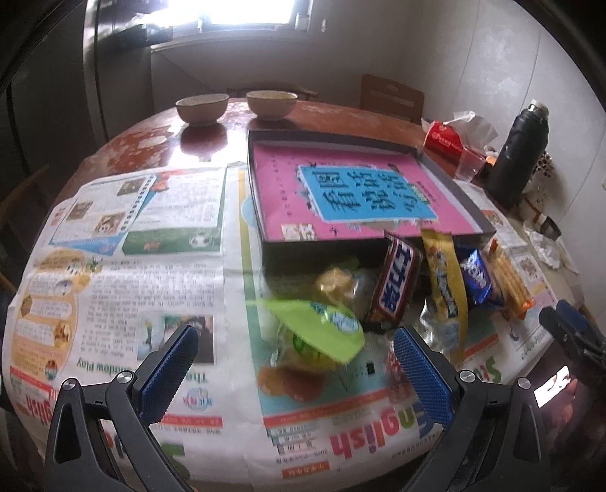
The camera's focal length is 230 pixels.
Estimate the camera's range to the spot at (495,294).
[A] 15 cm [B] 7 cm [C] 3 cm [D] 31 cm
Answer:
[A] 15 cm
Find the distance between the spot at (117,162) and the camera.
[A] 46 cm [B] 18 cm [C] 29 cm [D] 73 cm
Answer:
[C] 29 cm
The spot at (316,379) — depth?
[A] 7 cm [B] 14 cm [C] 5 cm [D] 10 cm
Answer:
[B] 14 cm
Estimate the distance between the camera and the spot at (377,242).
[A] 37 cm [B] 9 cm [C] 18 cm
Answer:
[C] 18 cm
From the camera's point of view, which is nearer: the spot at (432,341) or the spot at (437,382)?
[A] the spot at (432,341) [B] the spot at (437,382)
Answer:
[B] the spot at (437,382)
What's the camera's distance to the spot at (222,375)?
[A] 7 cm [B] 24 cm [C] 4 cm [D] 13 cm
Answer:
[D] 13 cm
